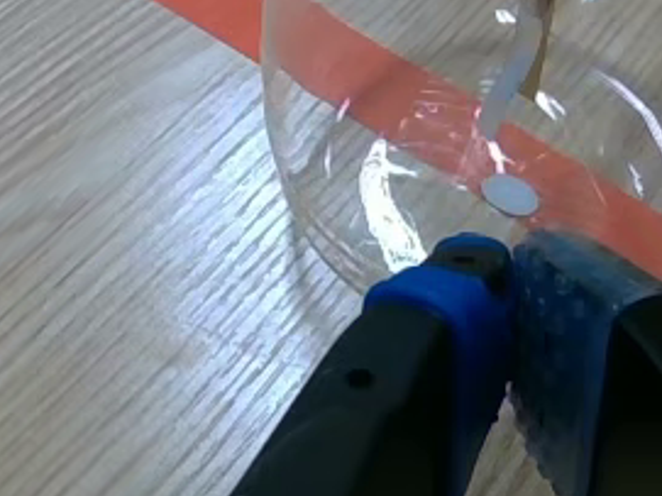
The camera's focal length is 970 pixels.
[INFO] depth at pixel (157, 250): 19.4 cm.
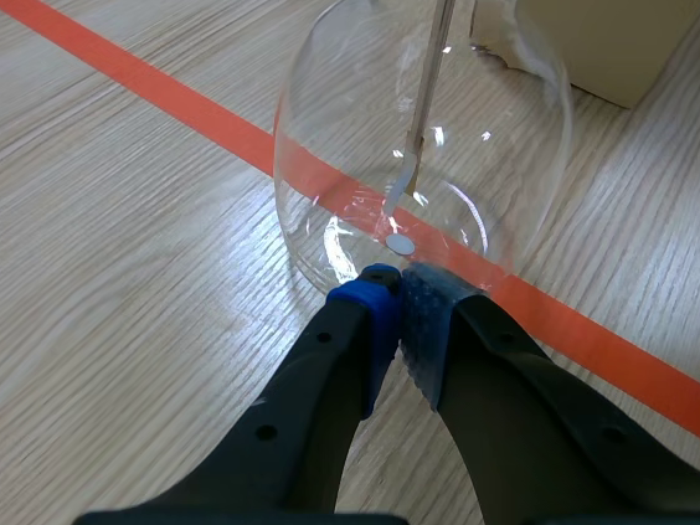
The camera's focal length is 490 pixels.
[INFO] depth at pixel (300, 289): 18.8 cm.
